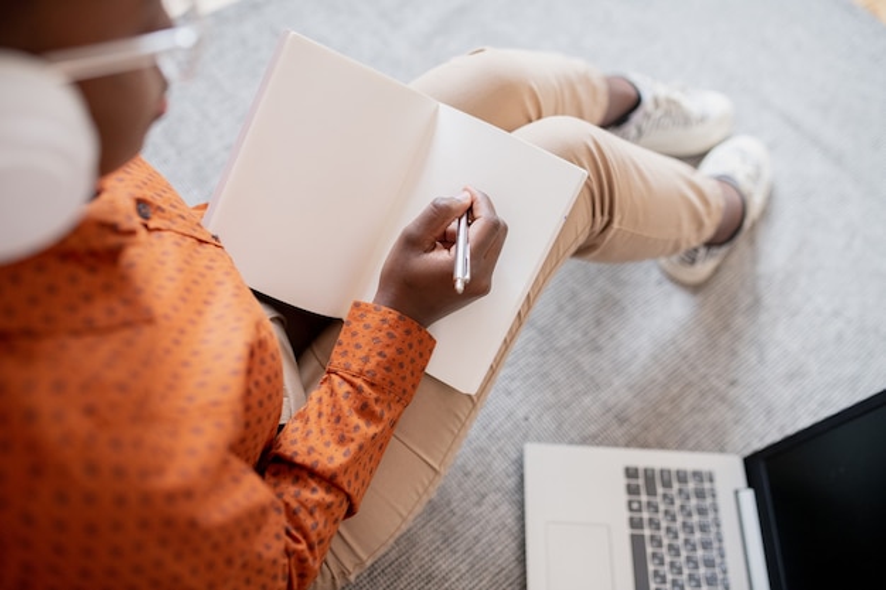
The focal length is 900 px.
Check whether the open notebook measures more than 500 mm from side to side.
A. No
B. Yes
A.

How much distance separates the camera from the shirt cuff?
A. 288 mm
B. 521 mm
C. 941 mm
C.

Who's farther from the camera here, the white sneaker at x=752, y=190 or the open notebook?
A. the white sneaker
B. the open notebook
A.

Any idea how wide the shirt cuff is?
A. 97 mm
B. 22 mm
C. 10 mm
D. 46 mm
A.

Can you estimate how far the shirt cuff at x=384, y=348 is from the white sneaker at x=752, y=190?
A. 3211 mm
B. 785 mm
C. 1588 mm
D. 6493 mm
B.

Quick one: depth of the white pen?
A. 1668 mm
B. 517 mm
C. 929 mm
C.

